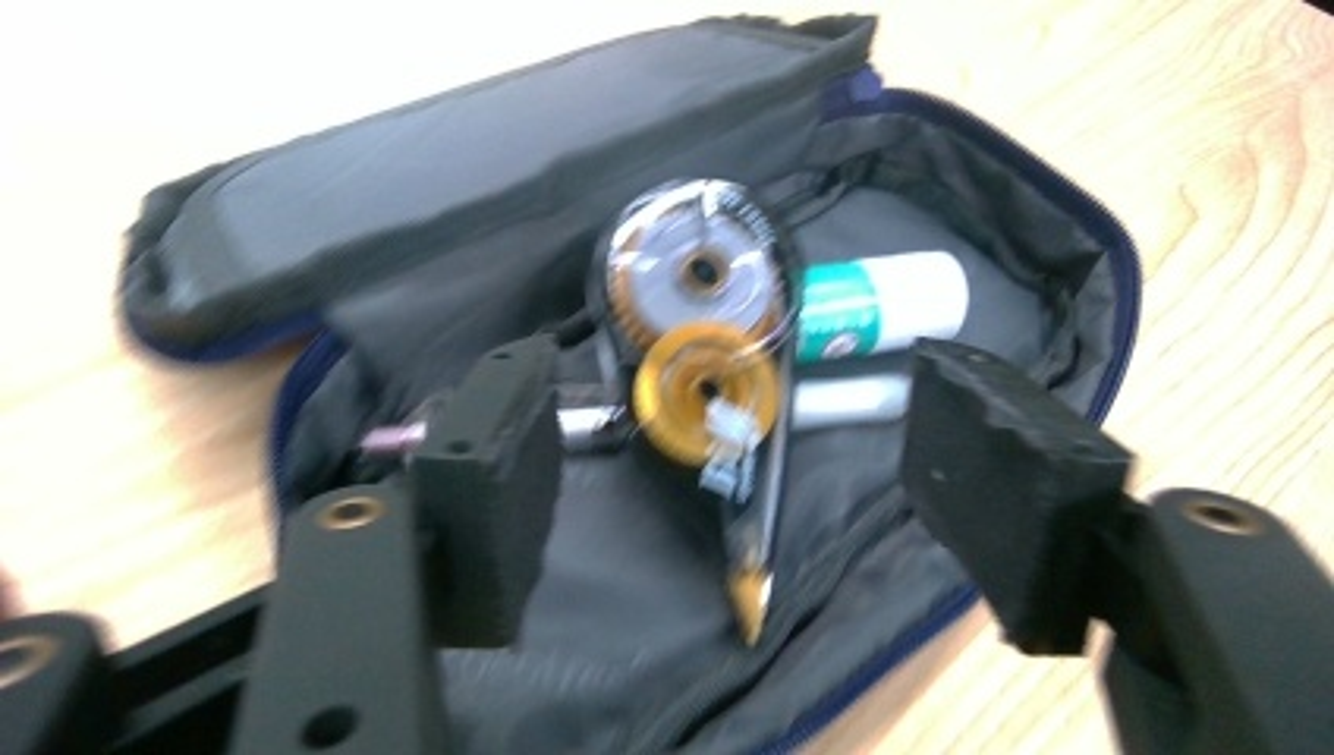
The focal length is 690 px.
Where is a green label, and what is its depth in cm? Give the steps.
Location: (835, 309)
Edges: (838, 262), (838, 357)
Span in pixels = 357 - 262 = 95 px
Actual span ≈ 2.5 cm
Distance from the camera = focal length · actual span / span in pixels = 690 · 2.5 / 95 = 18.2 cm
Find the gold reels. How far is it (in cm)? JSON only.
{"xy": [709, 344], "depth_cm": 14.5}
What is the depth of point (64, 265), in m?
0.195
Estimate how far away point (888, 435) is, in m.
0.180
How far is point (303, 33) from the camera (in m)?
0.262
